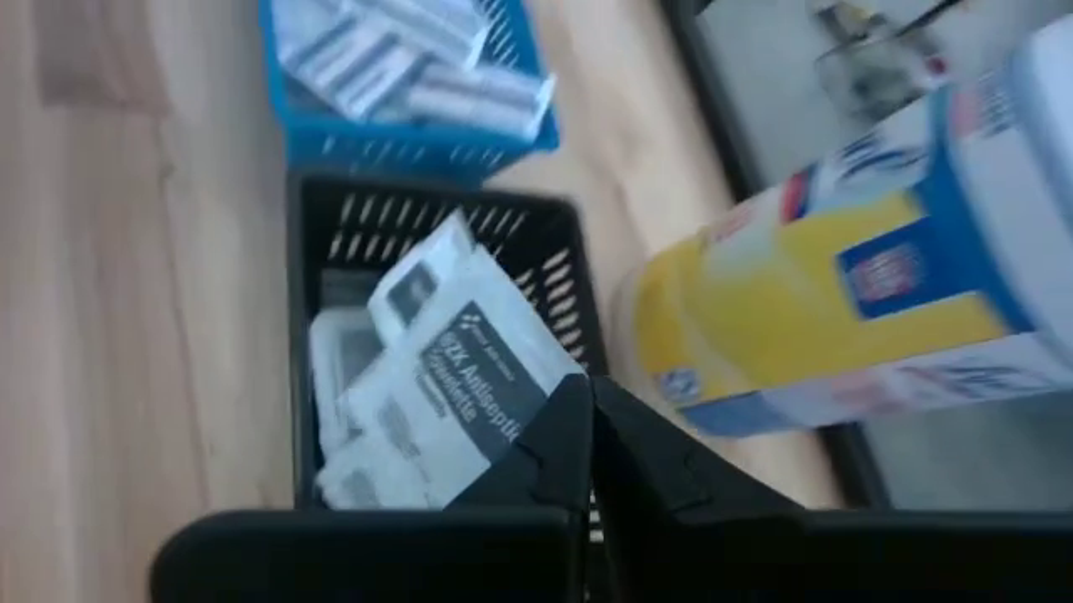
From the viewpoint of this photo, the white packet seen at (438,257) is 7.7 in away.
